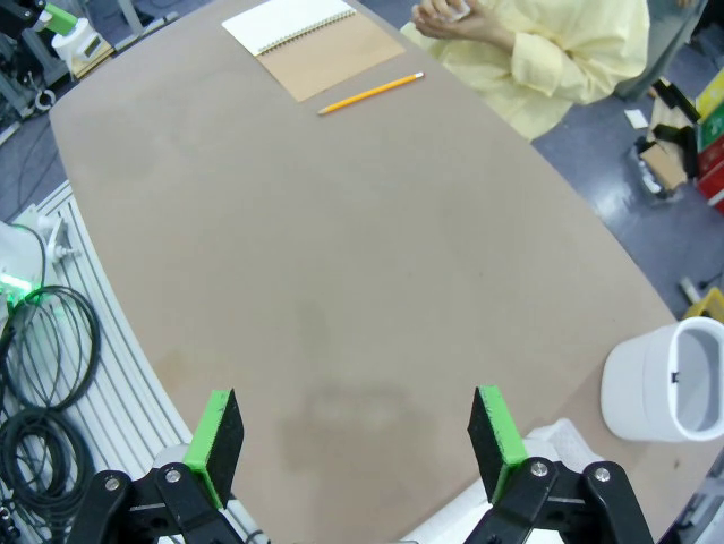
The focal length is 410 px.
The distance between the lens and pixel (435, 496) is 405 mm.
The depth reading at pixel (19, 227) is 624 mm.
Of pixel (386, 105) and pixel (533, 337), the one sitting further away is pixel (386, 105).
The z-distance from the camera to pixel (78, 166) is 536 mm.
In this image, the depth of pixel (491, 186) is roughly 531 mm.
